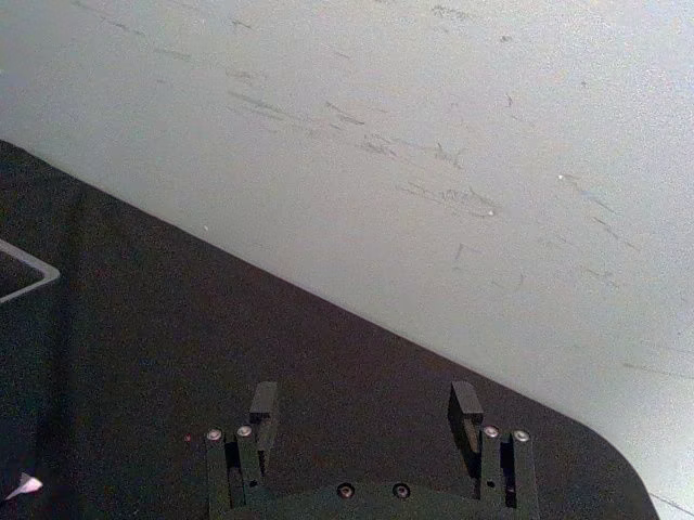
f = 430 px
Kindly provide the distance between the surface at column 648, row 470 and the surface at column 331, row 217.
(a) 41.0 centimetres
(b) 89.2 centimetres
a
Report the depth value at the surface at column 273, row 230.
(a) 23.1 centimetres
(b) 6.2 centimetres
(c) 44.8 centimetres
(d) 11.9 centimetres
c
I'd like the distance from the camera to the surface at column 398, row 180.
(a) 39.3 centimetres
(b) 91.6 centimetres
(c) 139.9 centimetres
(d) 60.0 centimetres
a
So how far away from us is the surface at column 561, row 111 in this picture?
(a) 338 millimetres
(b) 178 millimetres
a
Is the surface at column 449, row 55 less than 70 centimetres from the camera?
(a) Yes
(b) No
a
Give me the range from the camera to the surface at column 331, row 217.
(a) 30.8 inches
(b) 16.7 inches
b
